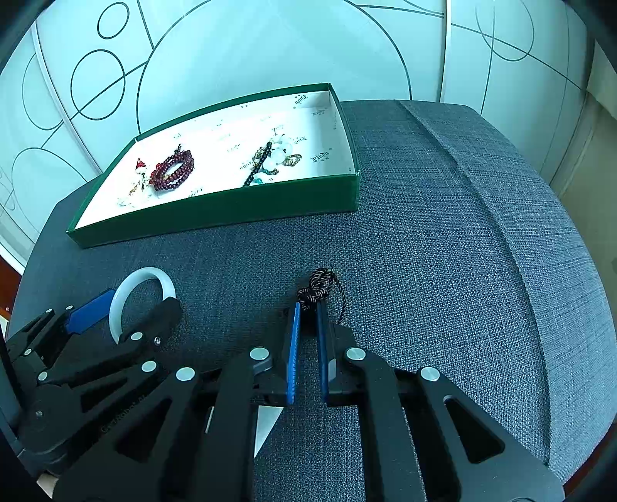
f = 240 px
So is the surface at (x=389, y=260) further from the camera than 0.06 m, would you say? (yes/no) Answer: Yes.
The surface at (x=329, y=234) vs the surface at (x=218, y=126), which is nearer the lens? Answer: The surface at (x=329, y=234).
Let me know the depth of the surface at (x=288, y=294). Answer: 0.140 m.
Is the surface at (x=352, y=357) nearer to the camera than the surface at (x=355, y=62), or the other way round? Answer: The surface at (x=352, y=357).
